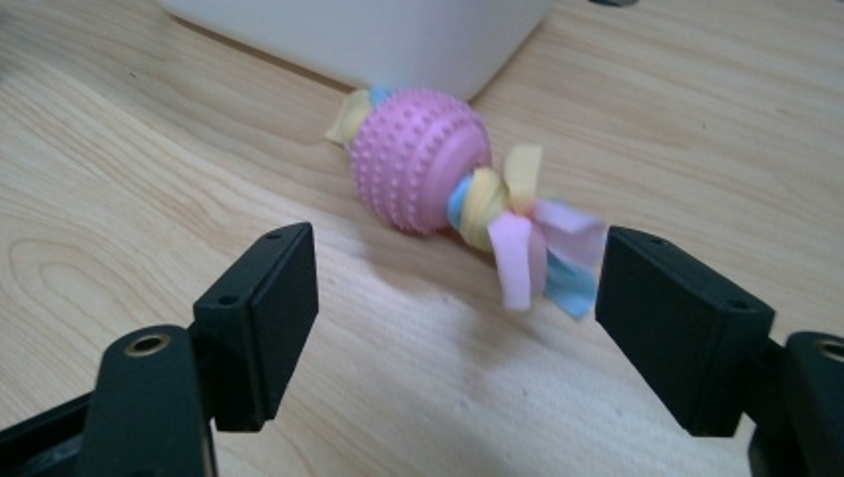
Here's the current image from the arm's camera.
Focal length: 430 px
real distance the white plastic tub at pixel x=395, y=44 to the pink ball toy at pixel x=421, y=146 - 8 cm.
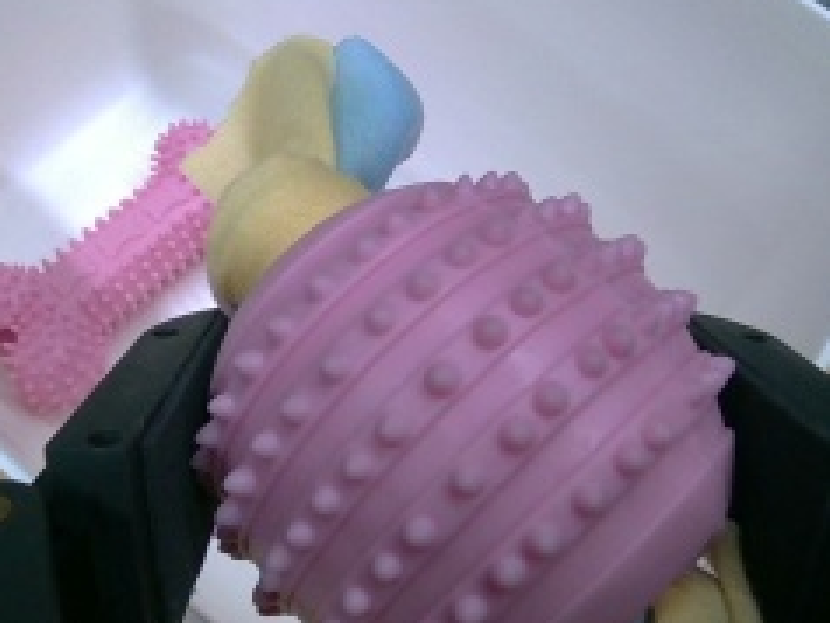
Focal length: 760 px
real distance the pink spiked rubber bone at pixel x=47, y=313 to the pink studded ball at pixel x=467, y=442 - 22 cm.
